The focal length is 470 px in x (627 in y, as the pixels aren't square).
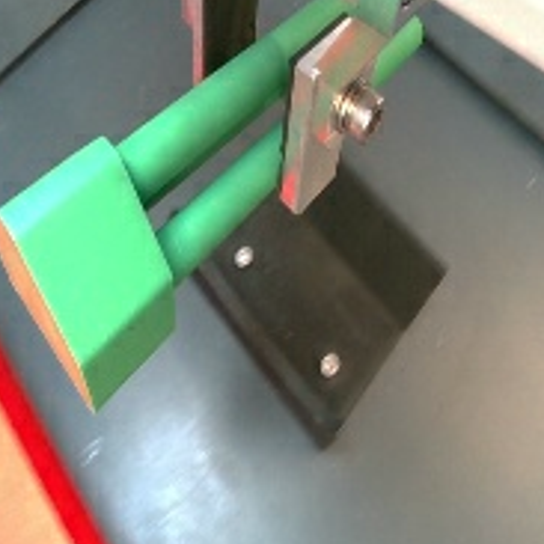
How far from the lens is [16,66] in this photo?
14.26 inches

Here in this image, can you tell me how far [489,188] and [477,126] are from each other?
38 mm

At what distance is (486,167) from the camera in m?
0.34

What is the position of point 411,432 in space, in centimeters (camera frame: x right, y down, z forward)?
(8.3, 7.2, 29.3)

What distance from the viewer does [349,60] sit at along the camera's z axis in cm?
12.4

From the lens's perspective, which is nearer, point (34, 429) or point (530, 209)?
point (34, 429)

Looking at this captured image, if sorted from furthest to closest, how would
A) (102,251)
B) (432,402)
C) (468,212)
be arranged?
(468,212), (432,402), (102,251)

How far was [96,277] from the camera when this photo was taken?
102 mm

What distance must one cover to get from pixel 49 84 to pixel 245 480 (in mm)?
276

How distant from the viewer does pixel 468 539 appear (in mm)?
279

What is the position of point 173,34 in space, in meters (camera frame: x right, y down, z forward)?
(-0.081, -0.148, 0.371)

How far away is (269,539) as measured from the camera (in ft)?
0.91

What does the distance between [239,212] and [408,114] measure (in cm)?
24.9

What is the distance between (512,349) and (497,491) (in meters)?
0.07

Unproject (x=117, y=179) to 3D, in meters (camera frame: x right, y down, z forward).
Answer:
(-0.036, -0.016, 0.105)

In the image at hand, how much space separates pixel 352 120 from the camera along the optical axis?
4.87 inches

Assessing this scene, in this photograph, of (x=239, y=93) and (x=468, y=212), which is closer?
(x=239, y=93)

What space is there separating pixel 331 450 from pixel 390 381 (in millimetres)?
49

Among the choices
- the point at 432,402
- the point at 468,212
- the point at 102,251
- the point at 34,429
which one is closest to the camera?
the point at 102,251

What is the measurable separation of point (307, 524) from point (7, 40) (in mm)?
350

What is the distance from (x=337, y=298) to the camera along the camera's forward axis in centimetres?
30.7

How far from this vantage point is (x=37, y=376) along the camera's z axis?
0.983 feet

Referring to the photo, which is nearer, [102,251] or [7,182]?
[102,251]
